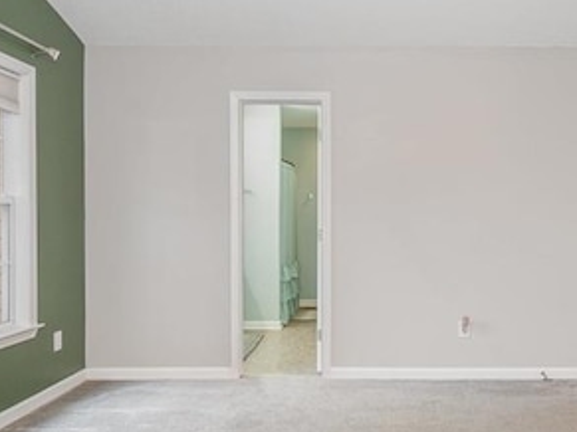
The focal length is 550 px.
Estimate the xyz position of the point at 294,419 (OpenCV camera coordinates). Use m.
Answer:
(0.06, 1.20, 3.25)

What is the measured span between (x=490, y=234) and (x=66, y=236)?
2.98 m

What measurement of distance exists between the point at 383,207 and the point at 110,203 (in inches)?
78.8

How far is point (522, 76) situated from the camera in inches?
150

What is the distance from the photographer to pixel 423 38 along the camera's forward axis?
3.85 metres

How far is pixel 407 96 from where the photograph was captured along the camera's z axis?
3.96 m

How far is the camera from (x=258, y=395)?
3.73 metres

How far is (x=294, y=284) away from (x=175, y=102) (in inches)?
128

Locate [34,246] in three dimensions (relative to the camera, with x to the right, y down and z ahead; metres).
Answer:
(-1.53, 0.20, 3.73)

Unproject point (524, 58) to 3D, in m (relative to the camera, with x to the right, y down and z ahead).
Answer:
(1.74, -1.15, 3.82)

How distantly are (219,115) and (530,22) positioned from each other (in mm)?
2301

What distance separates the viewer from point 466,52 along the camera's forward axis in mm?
3888

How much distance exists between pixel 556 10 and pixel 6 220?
3.74m

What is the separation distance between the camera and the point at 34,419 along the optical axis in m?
3.50

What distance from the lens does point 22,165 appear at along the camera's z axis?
12.1 ft

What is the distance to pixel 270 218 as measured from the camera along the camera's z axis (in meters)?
6.08

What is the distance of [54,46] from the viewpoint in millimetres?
3967

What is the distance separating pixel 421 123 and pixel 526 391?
2.02 meters
